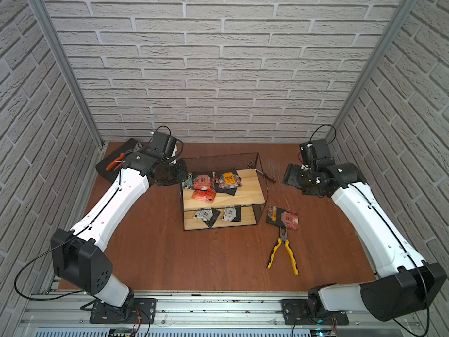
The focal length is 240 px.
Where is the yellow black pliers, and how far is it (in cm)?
(283, 231), 92.3 cm
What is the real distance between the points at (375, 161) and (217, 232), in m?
0.67
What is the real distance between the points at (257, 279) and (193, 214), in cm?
32.8
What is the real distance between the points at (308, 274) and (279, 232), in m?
0.17
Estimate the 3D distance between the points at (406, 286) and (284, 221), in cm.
56.1
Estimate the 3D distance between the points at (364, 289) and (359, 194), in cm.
18.5
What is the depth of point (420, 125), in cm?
72.5
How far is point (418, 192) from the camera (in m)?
0.73
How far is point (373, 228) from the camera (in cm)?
44.9
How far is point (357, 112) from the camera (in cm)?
102.9
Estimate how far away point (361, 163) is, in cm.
99.2
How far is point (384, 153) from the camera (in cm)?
86.8
